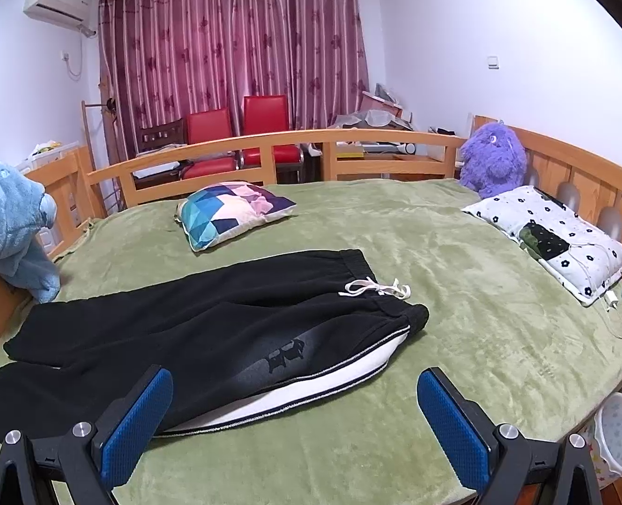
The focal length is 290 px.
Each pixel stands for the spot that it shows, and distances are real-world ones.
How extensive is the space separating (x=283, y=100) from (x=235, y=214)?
1733 millimetres

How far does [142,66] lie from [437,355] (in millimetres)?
2820

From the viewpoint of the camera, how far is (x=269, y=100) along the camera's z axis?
210.9cm

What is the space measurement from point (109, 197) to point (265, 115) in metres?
1.57

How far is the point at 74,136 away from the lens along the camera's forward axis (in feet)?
5.10

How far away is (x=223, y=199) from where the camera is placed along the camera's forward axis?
865 mm

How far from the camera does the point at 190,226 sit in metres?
0.81

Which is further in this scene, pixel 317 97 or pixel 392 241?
pixel 317 97

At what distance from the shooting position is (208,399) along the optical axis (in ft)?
1.08

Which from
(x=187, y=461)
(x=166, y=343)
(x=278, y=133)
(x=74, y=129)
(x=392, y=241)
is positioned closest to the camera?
(x=187, y=461)

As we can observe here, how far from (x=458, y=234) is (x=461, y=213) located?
24.0 cm

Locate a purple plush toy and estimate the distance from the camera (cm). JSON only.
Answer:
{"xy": [493, 157], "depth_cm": 106.7}

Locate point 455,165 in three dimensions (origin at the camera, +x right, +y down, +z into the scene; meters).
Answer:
(0.765, -0.478, 1.361)

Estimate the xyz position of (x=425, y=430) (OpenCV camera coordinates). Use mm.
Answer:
(161, 236, 316)

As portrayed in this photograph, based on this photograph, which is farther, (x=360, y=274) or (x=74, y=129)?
(x=74, y=129)

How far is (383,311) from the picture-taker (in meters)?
0.51

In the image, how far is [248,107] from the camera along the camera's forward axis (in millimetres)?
2086

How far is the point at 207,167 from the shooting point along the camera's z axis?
1852 mm

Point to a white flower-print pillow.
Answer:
[556,244]
